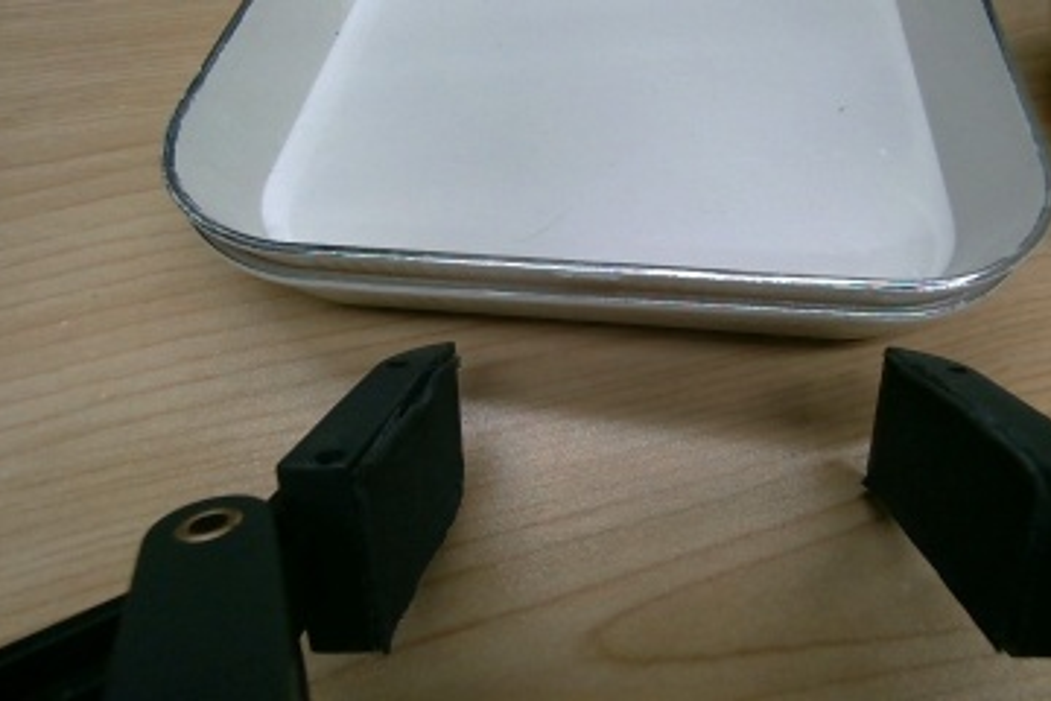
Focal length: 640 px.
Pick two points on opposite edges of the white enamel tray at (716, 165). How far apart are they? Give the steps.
Actual span ≈ 14.8 cm
Edge pixels: (167, 167), (1049, 167)
Span in pixels = 1049 - 167 = 882 px
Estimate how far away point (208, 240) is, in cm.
10.0
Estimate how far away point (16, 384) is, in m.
0.113
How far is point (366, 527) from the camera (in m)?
0.063
